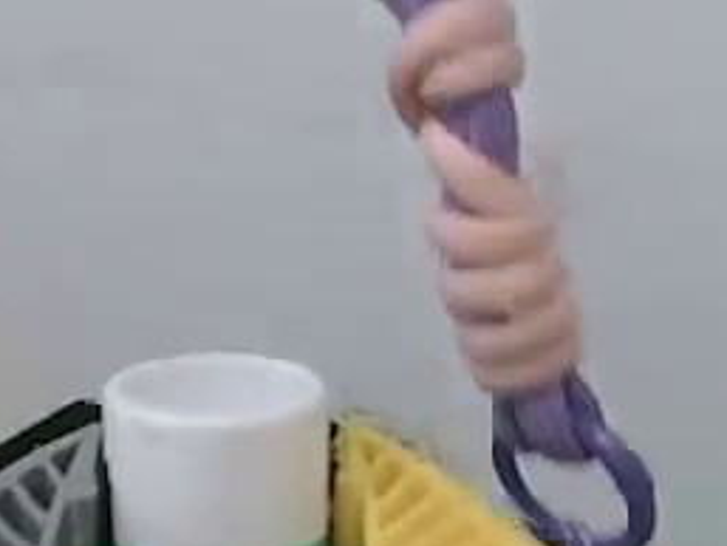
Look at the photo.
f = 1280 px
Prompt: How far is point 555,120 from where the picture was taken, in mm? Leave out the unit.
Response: 698

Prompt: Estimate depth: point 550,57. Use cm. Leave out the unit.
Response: 69.3

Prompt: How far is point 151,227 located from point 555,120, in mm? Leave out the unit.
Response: 283

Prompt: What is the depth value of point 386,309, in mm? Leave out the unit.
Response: 770

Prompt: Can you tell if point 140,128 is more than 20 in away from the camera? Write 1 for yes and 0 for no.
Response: 1

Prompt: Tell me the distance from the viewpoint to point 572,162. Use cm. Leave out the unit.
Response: 69.9

